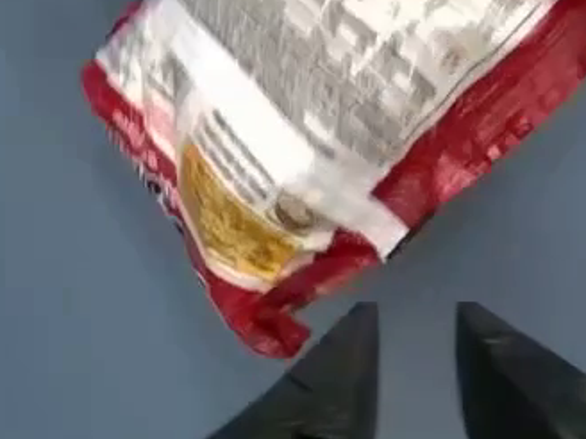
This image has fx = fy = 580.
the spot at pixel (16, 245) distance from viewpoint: 24.2 centimeters
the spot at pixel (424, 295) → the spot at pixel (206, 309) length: 7.5 centimeters
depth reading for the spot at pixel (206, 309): 19.7 centimeters
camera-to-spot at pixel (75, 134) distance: 22.4 centimeters
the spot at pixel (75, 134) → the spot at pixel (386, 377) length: 14.3 centimeters
